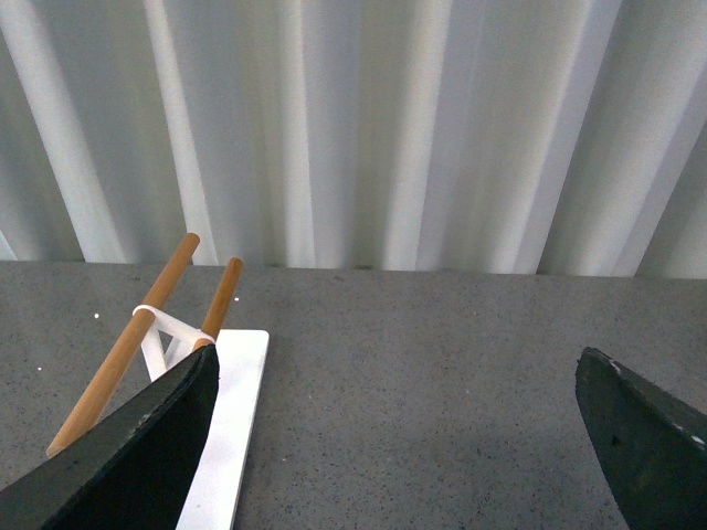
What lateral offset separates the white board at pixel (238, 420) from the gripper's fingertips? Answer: 11.6 centimetres left.
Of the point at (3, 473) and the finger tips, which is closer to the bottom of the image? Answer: The point at (3, 473).
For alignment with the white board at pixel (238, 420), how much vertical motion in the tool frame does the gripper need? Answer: 25.7 centimetres down.
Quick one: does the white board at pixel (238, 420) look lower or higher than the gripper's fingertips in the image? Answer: Lower.
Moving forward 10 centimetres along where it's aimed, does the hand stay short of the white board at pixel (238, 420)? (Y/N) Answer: Y.
